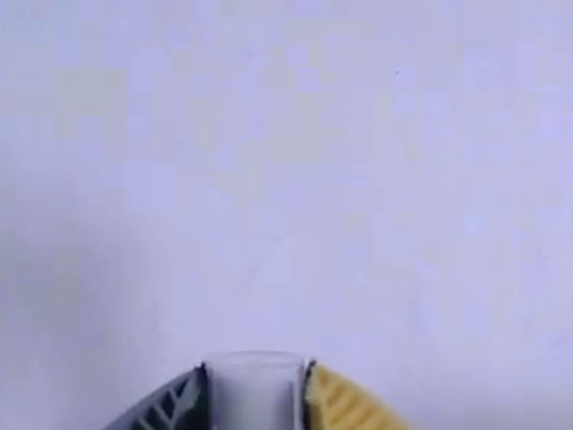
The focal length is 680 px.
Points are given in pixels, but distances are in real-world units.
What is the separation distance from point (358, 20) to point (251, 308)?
0.278ft

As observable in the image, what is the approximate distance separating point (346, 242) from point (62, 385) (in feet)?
0.28

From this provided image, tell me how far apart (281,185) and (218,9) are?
1.98 inches

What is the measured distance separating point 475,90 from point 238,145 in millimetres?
69

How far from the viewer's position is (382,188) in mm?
191

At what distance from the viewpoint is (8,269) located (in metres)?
0.17

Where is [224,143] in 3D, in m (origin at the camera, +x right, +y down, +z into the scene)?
(-0.017, -0.019, 0.186)

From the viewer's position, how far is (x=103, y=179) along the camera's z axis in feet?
0.59

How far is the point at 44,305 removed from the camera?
0.578ft

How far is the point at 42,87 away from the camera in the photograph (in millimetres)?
179

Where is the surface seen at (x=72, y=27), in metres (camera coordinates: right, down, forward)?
(-0.056, -0.049, 0.181)

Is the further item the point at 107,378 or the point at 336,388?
the point at 107,378

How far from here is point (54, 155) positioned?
0.586ft

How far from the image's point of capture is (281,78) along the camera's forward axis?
0.19 m

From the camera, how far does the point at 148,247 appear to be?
18.1 cm

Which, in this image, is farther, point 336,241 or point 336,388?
point 336,241

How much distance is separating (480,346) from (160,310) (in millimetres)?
90

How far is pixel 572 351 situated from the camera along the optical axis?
0.644ft

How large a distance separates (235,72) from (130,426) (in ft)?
0.35

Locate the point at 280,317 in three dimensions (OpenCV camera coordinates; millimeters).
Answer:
(-2, 28, 185)
